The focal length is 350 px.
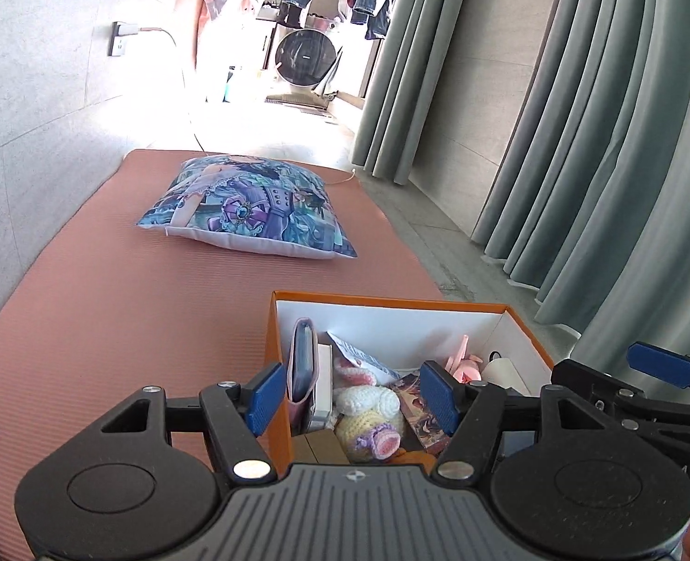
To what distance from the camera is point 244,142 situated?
4.279 ft

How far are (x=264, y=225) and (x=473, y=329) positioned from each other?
34.1 cm

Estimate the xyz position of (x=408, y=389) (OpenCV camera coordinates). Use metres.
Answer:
(0.063, 0.109, 0.333)

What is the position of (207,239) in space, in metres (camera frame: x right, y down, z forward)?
(-0.218, -0.066, 0.519)

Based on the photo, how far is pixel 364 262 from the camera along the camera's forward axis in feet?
2.149

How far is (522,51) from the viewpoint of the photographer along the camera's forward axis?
0.698 meters

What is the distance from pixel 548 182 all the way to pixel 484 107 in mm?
367

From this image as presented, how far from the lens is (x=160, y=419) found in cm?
7.3

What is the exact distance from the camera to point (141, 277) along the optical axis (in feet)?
1.530

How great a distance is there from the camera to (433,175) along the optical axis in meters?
1.135

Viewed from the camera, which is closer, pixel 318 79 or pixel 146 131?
pixel 146 131

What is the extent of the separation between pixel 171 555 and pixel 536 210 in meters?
0.823

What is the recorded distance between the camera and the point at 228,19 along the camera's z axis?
3.872 ft

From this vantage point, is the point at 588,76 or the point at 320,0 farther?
the point at 320,0

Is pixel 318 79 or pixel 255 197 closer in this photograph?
pixel 255 197

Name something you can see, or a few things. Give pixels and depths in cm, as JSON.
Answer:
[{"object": "pink mat", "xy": [121, 310], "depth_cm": 40.1}, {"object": "orange box", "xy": [386, 304], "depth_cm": 36.3}, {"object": "pink case", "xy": [302, 366], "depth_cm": 27.9}, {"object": "crocheted toy", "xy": [367, 401], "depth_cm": 28.8}, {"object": "printed pillow", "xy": [251, 208], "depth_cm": 52.1}]

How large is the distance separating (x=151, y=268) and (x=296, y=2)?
165.8 cm

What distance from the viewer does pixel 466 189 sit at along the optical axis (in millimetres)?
967
